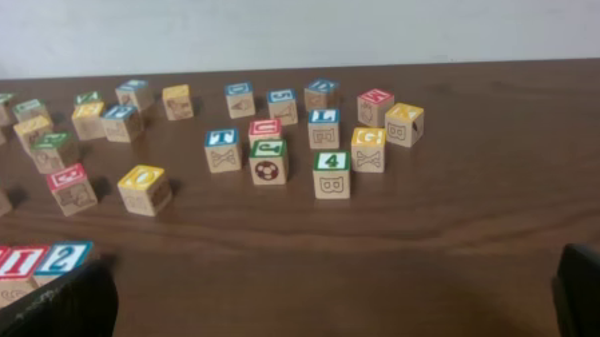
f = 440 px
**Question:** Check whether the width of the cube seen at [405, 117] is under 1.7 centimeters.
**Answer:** No.

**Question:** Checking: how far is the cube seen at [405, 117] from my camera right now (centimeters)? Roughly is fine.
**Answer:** Around 43 centimeters.

